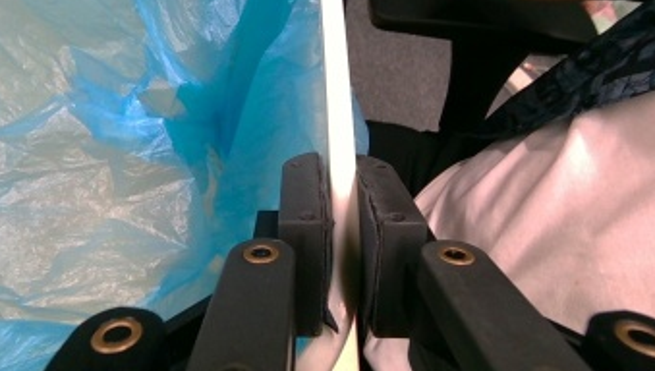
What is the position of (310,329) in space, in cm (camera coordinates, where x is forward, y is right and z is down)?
(8.4, -0.4, 2.9)

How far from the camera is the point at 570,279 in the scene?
314 mm

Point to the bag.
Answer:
(64, 132)

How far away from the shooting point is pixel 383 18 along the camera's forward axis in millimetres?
443

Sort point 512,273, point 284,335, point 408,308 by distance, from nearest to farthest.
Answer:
point 284,335
point 408,308
point 512,273

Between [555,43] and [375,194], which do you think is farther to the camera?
[555,43]

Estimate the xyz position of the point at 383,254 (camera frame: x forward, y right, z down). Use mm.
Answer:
(81, 10, 13)

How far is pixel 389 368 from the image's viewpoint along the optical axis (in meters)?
0.401

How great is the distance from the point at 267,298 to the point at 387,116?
1.160m

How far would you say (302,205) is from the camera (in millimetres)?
85

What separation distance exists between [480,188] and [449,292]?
0.345m

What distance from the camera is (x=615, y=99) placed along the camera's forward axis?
32.5cm

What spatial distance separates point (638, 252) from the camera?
11.32 inches

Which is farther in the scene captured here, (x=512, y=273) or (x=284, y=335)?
(x=512, y=273)

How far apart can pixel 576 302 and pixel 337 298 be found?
0.285 meters

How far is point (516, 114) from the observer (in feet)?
1.502

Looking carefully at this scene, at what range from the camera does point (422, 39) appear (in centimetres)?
134.4

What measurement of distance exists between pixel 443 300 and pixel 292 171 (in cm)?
4.9
